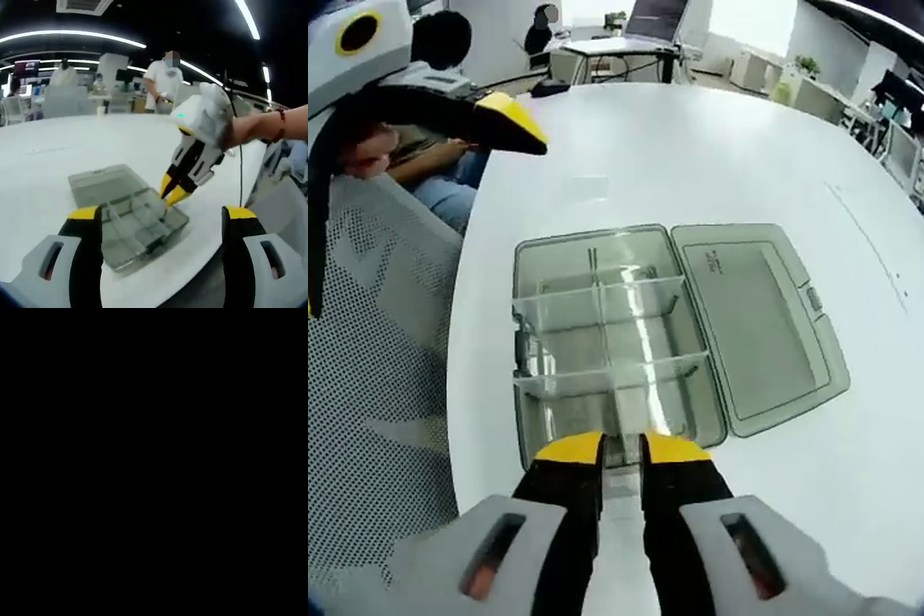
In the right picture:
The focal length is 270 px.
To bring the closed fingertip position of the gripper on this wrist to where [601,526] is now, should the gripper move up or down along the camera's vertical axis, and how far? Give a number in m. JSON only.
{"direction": "down", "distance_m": 0.091}

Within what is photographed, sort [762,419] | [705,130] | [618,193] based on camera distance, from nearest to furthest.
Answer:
1. [762,419]
2. [618,193]
3. [705,130]

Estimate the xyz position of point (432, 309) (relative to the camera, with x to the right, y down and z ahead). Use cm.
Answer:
(-18.2, 0.1, 22.6)

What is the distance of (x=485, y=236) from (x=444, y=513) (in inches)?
11.15

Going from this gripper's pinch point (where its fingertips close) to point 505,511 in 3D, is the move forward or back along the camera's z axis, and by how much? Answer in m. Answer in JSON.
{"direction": "back", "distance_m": 0.074}

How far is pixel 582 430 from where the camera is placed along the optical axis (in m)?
0.175

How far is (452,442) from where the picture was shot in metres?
0.165

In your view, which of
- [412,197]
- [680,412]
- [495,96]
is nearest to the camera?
[495,96]

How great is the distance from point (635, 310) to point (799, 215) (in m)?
0.280

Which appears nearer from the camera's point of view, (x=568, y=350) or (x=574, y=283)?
(x=568, y=350)

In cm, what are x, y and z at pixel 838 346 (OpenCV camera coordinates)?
(17.9, 2.9, 16.2)

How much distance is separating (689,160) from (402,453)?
18.67 inches

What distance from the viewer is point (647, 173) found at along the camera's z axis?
315mm

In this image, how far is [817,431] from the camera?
16.8 cm

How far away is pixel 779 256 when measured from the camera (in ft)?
0.702

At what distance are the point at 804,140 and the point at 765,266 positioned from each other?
555 mm

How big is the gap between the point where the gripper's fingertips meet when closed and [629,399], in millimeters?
60

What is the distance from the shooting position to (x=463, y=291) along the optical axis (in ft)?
0.756

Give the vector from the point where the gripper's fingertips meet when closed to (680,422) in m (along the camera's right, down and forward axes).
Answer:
(0.036, 0.024, 0.051)

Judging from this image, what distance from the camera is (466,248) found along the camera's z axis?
0.257 m

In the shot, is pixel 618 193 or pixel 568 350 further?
pixel 618 193

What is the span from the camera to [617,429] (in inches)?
6.93

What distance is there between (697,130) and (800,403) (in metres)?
0.454

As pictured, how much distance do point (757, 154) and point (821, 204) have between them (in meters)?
0.139

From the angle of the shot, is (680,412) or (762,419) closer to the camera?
(762,419)

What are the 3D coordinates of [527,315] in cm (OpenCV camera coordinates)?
(-6.0, 0.5, 17.9)

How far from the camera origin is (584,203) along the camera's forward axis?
0.933ft
